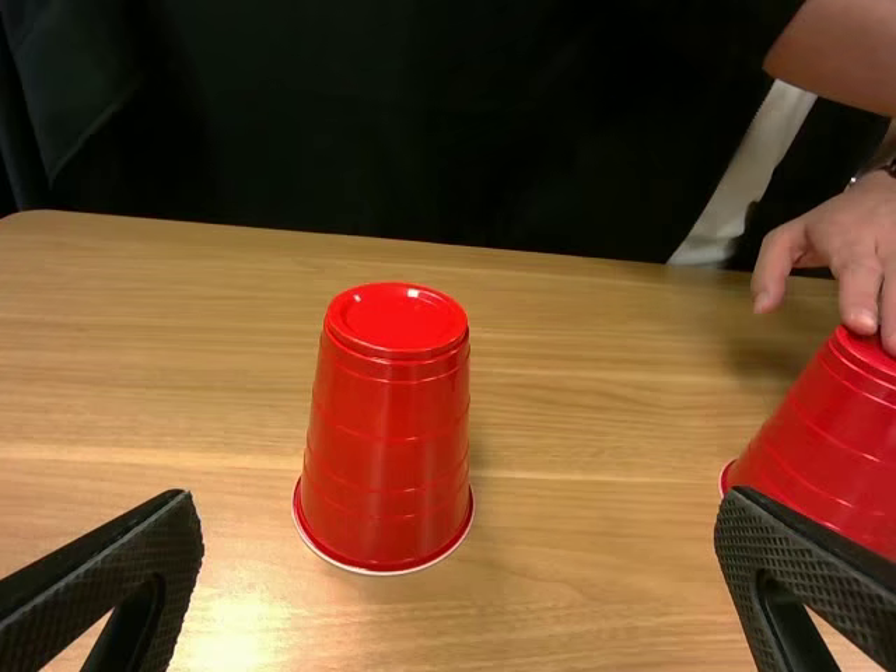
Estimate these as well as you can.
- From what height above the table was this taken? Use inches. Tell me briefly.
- The lens's height over the table is 9.0 inches.
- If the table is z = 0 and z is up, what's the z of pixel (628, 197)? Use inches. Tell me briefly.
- Pixel (628, 197) is 2.6 inches above the table.
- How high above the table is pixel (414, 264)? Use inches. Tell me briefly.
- Pixel (414, 264) is 0.0 inches above the table.
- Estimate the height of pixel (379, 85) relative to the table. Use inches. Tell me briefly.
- Relative to the table, the height of pixel (379, 85) is 5.9 inches.
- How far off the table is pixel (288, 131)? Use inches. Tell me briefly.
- Measured up from the table, pixel (288, 131) is at 3.5 inches.
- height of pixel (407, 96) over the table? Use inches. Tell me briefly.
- Measured up from the table, pixel (407, 96) is at 5.6 inches.
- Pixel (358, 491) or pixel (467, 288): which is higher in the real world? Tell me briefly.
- The one that's higher is pixel (358, 491).
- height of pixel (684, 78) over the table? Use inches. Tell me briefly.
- Relative to the table, the height of pixel (684, 78) is 7.8 inches.
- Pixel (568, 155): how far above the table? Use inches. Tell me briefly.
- Measured up from the table, pixel (568, 155) is at 4.0 inches.
